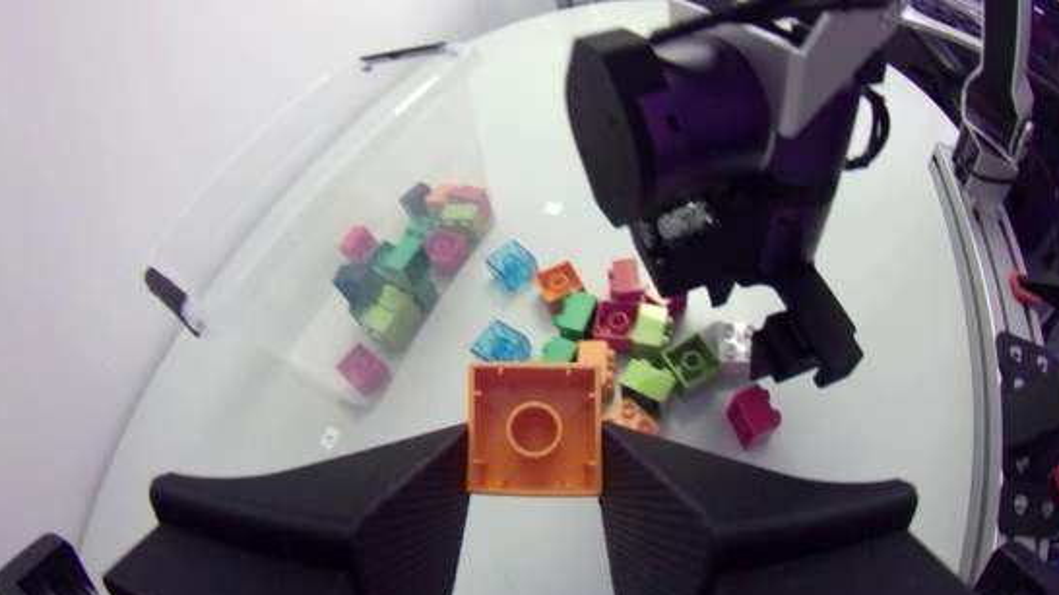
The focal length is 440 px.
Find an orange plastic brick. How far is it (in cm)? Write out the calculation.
Pixel: (536, 406)
Edges: (533, 495), (536, 365)
Size in the image = √((536 − 533)² + (495 − 365)²) = 130 px
Real size ≈ 3.2 cm
Distance = focal length × real size / size in the image = 440 × 3.2 / 130 = 10.8 cm
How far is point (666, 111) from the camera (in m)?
0.129
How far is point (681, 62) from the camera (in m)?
0.130
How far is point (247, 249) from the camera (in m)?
0.334
